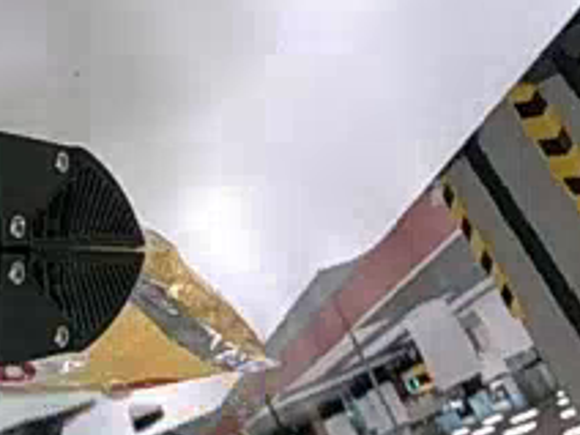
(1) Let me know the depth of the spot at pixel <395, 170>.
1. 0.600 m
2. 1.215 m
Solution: 1.
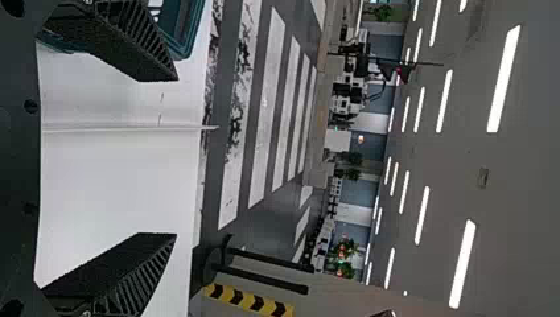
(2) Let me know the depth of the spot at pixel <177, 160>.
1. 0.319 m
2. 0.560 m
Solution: 2.
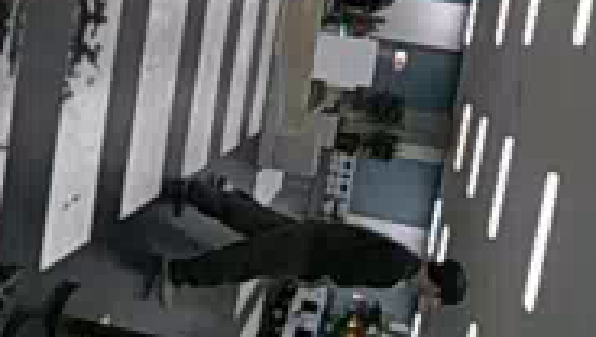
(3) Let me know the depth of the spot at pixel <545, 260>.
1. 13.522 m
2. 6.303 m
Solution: 2.
